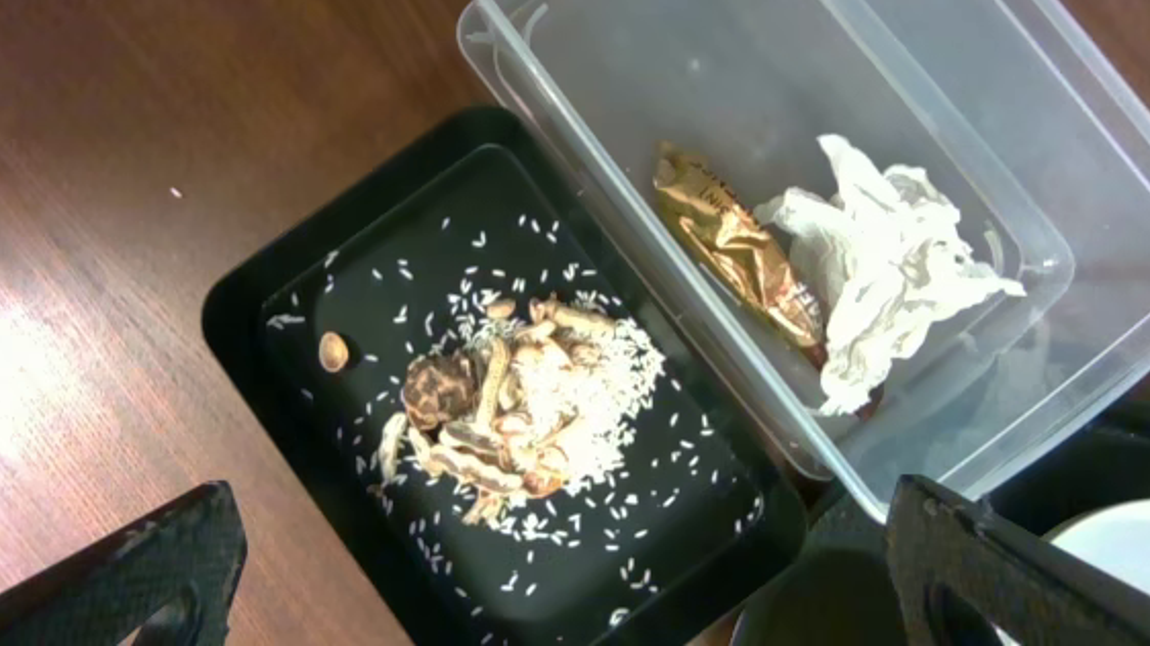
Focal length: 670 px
In the picture, would the shallow black tray near (471, 182) be moved right or left to get to the white tissue? right
The foil wrapper is fixed in place; which horizontal direction should the shallow black tray near (471, 182) be shifted to reach it? right
Is the foil wrapper skinnier than 20 millimetres? Answer yes or no. No
